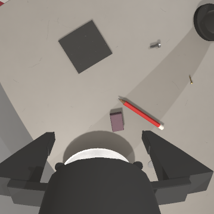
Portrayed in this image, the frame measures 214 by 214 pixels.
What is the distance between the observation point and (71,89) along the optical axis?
405 mm

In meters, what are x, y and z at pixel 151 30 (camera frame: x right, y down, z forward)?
(0.096, -0.163, 0.381)

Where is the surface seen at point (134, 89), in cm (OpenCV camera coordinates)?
(6.0, -3.8, 41.7)

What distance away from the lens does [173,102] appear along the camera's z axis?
1.427ft

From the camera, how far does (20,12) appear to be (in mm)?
344

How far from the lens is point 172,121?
17.67 inches

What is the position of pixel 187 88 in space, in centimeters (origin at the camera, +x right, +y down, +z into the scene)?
(19.1, -4.2, 42.8)

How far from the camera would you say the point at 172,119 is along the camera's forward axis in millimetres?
447

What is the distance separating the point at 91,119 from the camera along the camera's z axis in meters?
0.428

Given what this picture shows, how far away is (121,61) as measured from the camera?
0.396m

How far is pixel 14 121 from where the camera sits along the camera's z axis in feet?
3.095

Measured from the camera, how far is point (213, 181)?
0.531 meters
